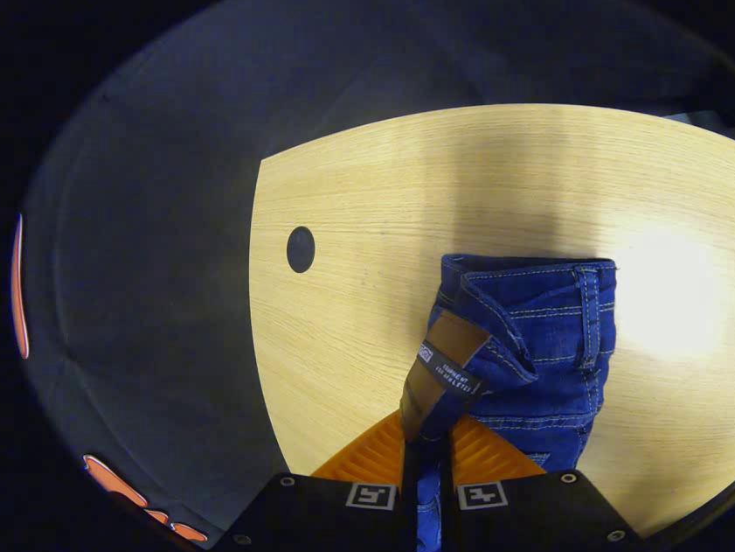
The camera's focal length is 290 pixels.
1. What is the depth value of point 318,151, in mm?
I'd say 279 millimeters.
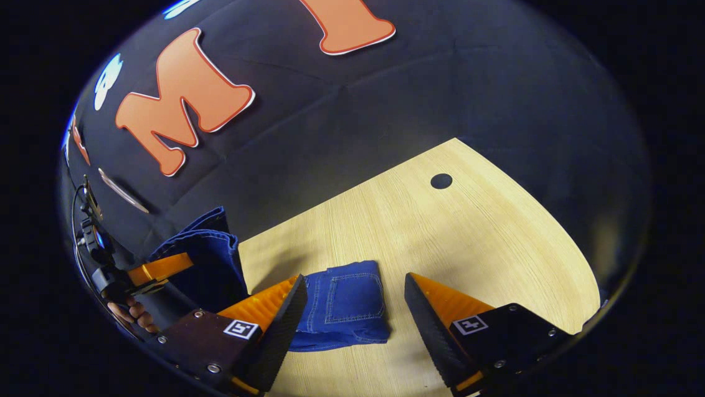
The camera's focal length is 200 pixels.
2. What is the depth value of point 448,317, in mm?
I'd say 79 millimeters.
